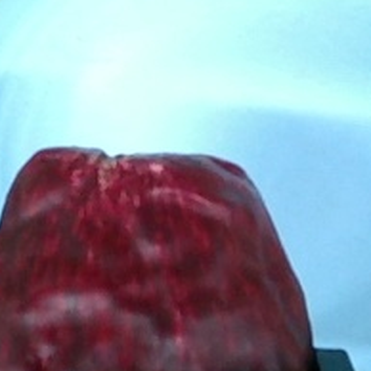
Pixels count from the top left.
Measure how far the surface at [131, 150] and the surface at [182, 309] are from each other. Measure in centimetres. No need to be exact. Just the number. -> 14
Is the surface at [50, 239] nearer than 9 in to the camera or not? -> Yes
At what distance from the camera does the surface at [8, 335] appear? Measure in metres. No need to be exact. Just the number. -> 0.12
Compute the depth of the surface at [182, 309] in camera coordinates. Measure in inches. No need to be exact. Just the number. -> 5
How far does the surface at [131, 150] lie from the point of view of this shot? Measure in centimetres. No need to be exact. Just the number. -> 25
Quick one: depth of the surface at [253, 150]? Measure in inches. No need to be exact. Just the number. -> 10
